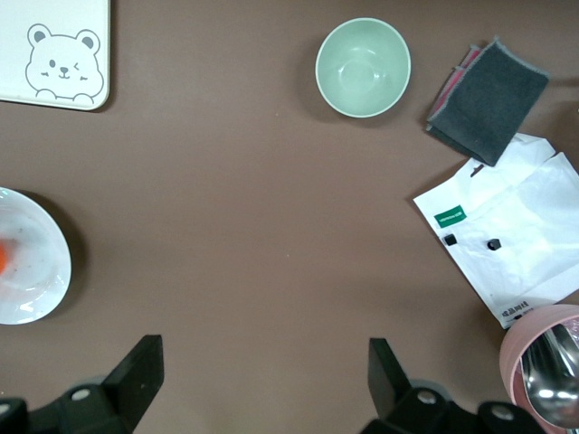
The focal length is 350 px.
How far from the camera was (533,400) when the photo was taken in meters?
0.511

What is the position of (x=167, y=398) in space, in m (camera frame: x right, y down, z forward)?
(-0.221, 0.320, 0.618)

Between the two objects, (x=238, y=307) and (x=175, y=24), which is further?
(x=238, y=307)

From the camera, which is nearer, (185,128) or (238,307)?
(185,128)

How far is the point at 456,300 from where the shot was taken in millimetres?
559

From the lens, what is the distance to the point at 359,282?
560 mm

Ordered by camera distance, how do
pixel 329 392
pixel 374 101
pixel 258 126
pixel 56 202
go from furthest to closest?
pixel 329 392 > pixel 56 202 > pixel 258 126 > pixel 374 101

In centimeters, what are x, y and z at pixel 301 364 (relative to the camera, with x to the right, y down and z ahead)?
(1.7, 24.9, 59.4)

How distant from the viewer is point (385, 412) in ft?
0.386

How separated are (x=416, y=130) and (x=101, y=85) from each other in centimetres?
46.7

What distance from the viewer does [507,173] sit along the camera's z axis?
1.678ft

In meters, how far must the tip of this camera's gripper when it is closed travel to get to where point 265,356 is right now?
0.466

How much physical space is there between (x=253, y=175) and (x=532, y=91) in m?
0.411

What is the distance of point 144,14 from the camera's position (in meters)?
0.493

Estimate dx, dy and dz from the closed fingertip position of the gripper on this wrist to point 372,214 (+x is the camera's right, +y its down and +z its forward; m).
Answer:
(0.134, -0.065, 0.373)

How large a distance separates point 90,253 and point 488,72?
658mm

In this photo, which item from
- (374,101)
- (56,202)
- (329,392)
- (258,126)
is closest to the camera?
(374,101)

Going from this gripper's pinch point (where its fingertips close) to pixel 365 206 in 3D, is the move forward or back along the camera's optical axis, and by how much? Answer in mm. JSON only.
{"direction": "forward", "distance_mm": 371}

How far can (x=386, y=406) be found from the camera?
119 millimetres

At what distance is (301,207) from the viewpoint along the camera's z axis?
539 mm

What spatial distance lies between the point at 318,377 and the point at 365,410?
104 mm

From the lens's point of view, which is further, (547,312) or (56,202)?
(56,202)

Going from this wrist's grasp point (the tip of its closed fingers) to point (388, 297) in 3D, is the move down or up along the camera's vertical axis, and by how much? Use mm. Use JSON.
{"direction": "down", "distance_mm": 67}

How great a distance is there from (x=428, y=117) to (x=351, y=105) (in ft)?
0.364

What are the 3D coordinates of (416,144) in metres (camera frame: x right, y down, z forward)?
(0.183, -0.109, 0.513)

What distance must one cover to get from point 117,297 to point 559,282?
2.334 feet

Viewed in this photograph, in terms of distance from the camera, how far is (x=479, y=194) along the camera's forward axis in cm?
51.7
